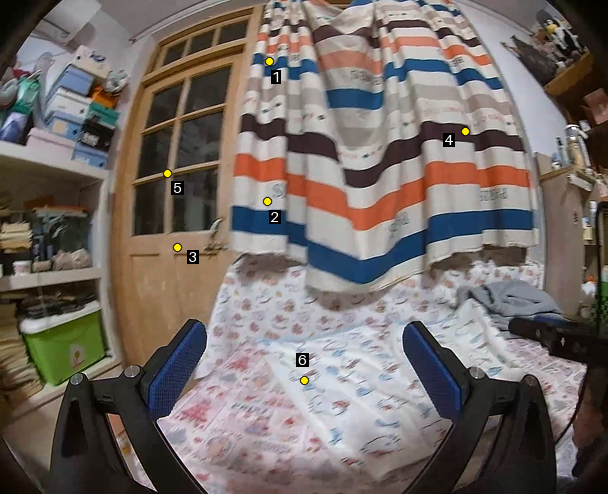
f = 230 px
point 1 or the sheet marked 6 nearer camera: The sheet marked 6.
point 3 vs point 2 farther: Point 3.
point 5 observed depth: 0.886 metres.
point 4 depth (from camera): 0.500 metres.
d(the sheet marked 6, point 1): 0.889 metres.
